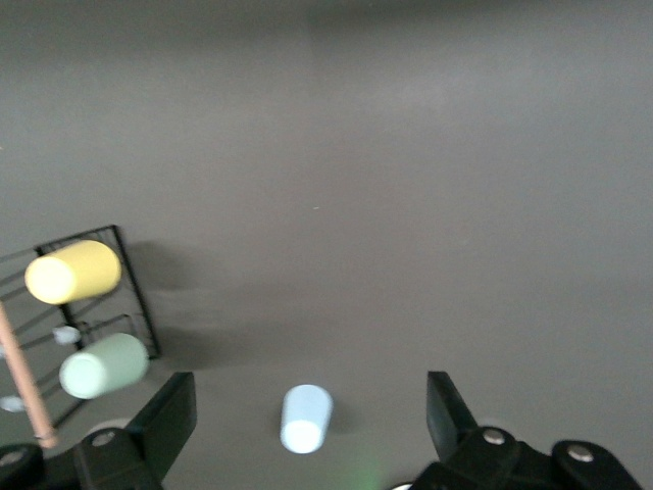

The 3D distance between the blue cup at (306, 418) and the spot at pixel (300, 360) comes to 96 mm.
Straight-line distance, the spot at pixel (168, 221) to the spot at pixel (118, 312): 179 mm.
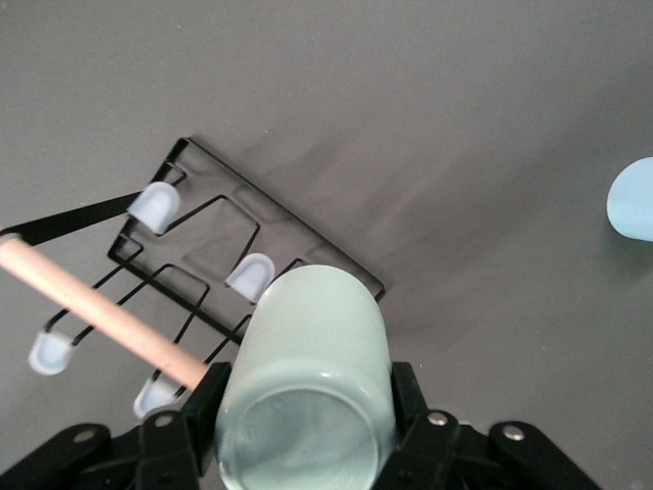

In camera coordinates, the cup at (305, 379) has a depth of 121 mm.
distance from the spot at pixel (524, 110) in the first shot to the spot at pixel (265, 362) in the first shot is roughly 544 mm
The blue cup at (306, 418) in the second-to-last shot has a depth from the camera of 572 mm.
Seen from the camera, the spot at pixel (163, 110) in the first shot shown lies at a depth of 560 mm.
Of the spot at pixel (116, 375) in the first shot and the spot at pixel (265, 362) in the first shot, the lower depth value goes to the spot at pixel (116, 375) in the first shot.
